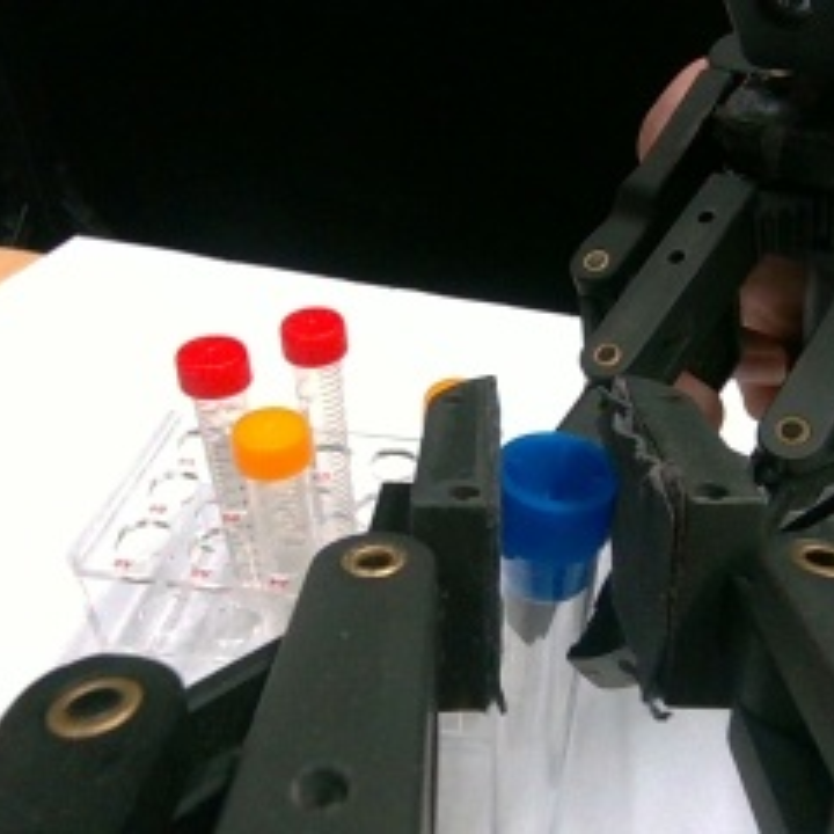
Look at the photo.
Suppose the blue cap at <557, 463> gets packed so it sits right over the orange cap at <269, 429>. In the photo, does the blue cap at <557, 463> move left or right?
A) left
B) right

A

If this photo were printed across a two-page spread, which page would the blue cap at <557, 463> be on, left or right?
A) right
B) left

A

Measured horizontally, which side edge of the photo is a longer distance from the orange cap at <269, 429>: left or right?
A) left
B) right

B

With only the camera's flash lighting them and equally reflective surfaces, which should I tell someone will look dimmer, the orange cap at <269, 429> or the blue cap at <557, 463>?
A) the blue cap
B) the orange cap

B

